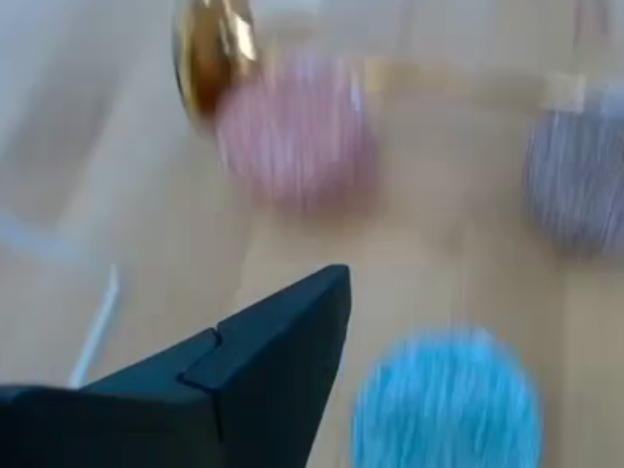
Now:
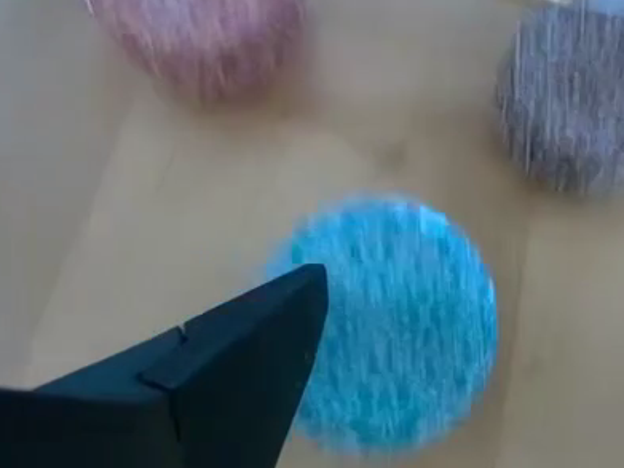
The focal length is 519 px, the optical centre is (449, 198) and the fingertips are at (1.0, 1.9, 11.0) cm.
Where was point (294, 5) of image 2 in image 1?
[361, 142]
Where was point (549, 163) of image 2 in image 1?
[567, 238]
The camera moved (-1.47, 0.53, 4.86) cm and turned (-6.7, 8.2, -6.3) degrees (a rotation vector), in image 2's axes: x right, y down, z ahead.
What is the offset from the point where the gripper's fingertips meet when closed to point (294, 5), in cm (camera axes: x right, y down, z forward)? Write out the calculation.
In image 1: (361, 142)
Lens distortion: small
With the camera's turn undone = (361, 142) rotated by (6.7, -8.2, 6.3) degrees = (290, 62)
Parallax in y = 62 - 5 = 57 px
Pixels from centre = 62 - 198 = -136 px
Depth = (focal length * move down - pixels from centre * move ahead) / parallax = (519 * 0.53 - (-136) * 4.86) / 57 = (275.07 - (-660.96)) / 57 = 936.03 / 57 = 16.4 cm
Right of the camera = (x - centre x) * depth / focal length = (294 - 449) * 16.4 / 519 = -4.9 cm
Down from the camera = (y - centre y) * depth / focal length = (5 - 198) * 16.4 / 519 = -6.1 cm
From the fingertips = (right, down, depth) - fingertips = (-4.9, -6.1, 16.4) - (1.0, 1.9, 11.0) = (-5.9, -8.0, 5.4) cm
Would the fingertips close on that exact spot? no
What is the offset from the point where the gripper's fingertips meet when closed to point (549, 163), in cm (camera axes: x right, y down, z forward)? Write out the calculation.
In image 1: (567, 238)
Lens distortion: small
With the camera's turn undone = (567, 238) rotated by (6.7, -8.2, 6.3) degrees = (489, 185)
Parallax in x = 489 - 549 = -60 px
Pixels from centre = 489 - 449 = 40 px
Depth = (focal length * move right - pixels from centre * move ahead) / parallax = (519 * (-1.47) - 40 * 4.86) / (-60) = (-762.93 - 194.4) / (-60) = -957.33 / (-60) = 16.0 cm
Right of the camera = (x - centre x) * depth / focal length = (549 - 449) * 16.0 / 519 = 3.1 cm
Down from the camera = (y - centre y) * depth / focal length = (163 - 198) * 16.0 / 519 = -1.1 cm
From the fingertips = (right, down, depth) - fingertips = (3.1, -1.1, 16.0) - (1.0, 1.9, 11.0) = (2.1, -3.0, 5.0) cm
Would the fingertips close on that exact spot? no
